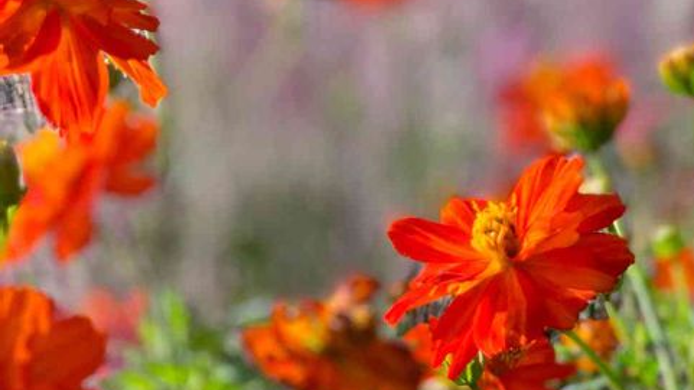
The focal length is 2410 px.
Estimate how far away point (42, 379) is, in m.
0.497
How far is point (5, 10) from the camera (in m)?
0.503
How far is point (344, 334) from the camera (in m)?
0.581
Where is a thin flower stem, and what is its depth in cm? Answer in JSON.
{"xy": [642, 298], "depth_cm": 55.5}
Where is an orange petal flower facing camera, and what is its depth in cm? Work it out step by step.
Location: (511, 262)
Edge pixels: (393, 322), (621, 204)
Size in the image = sqrt((621 - 393)^2 + (322 - 204)^2) = 257 px
True size ≈ 5.3 cm
Distance from the camera = focal length * true size / size in the image = 2410 * 5.3 / 257 = 49.7 cm
